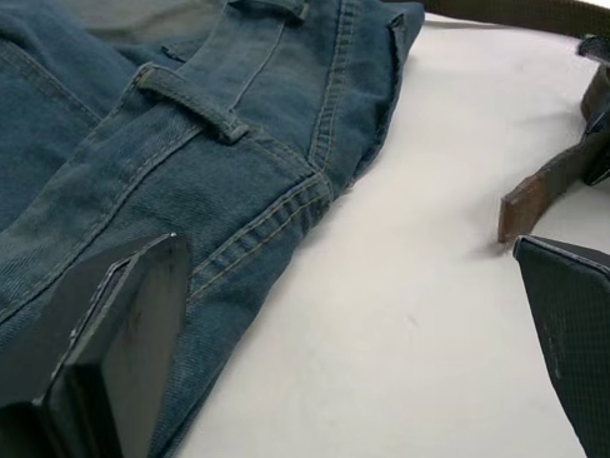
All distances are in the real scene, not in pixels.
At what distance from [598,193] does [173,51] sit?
247 millimetres

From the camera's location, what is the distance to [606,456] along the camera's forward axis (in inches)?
2.75

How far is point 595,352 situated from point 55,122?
0.23 m

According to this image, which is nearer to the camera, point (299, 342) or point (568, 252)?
point (568, 252)

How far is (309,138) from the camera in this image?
9.16 inches

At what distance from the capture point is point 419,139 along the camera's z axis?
0.27m

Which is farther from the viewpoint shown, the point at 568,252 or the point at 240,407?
the point at 240,407

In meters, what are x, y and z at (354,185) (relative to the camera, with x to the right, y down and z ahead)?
(0.024, -0.021, 0.237)

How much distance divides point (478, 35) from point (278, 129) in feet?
0.73

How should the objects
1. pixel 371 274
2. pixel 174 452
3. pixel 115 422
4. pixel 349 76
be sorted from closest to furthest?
pixel 115 422 < pixel 174 452 < pixel 371 274 < pixel 349 76

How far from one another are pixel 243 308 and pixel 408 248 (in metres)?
0.08

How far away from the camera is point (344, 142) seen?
0.784ft

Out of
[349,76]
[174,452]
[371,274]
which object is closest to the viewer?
[174,452]

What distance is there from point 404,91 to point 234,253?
0.18 metres

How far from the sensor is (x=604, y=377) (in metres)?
0.07

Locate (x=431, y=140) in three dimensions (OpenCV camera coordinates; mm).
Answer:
(70, -49, 271)

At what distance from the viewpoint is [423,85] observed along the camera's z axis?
1.023 feet

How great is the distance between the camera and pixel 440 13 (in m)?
0.38

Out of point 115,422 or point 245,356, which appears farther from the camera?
point 245,356

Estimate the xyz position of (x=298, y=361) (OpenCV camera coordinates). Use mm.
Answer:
(-3, 46, 170)

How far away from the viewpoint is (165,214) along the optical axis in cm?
18.7

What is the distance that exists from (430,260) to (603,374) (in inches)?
5.34

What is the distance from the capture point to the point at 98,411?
0.06 meters
